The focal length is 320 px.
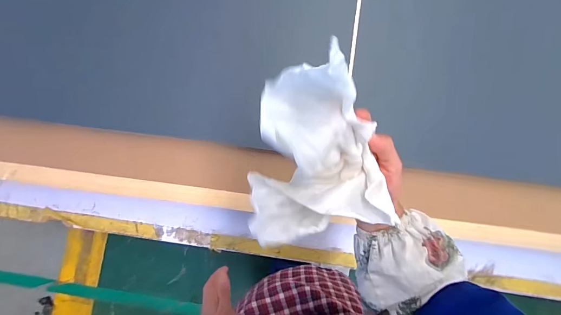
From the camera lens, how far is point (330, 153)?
31.6cm

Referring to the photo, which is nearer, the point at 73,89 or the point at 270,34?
the point at 73,89

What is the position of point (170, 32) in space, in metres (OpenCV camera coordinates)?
(-0.466, -0.533, 1.381)

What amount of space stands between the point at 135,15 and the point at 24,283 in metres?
1.260

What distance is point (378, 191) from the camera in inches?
12.63

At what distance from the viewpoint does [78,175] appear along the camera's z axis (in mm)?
1091

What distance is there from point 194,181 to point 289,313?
2.870 ft

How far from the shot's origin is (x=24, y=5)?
3.326 feet

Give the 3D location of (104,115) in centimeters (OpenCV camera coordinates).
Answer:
(-69.4, -16.8, 128.2)

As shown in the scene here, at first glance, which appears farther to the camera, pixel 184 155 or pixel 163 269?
pixel 184 155

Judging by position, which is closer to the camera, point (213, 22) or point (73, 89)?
point (73, 89)

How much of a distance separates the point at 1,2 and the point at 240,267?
3.996ft

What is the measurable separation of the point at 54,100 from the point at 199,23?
0.665 meters

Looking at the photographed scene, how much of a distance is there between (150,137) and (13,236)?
770 millimetres

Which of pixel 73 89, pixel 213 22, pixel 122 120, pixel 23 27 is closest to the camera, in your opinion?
pixel 23 27

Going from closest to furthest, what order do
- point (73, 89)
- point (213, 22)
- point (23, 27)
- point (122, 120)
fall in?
1. point (23, 27)
2. point (73, 89)
3. point (122, 120)
4. point (213, 22)

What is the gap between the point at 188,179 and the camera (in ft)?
4.721

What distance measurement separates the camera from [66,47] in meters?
1.131

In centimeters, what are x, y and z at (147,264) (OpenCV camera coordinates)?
(-52.9, 42.6, 128.7)

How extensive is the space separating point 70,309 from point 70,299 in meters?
0.040

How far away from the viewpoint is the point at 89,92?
48.13 inches

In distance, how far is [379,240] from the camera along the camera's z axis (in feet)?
1.221

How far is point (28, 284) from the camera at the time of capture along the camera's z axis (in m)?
1.441
